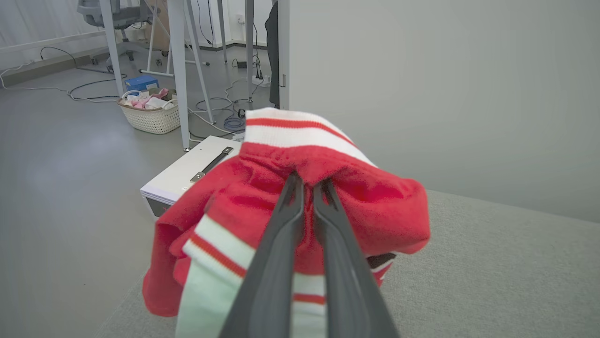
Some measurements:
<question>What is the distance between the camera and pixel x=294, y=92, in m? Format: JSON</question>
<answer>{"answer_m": 0.627}</answer>
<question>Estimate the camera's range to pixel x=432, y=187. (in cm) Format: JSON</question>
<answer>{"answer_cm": 62.5}</answer>
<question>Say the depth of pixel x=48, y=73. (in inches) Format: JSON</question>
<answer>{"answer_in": 74.3}</answer>
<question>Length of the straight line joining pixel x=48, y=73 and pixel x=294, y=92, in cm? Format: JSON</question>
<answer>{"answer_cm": 258.5}</answer>
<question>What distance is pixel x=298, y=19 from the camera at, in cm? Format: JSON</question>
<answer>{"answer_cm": 51.8}</answer>
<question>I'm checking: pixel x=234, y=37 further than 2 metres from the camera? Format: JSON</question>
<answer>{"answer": true}</answer>
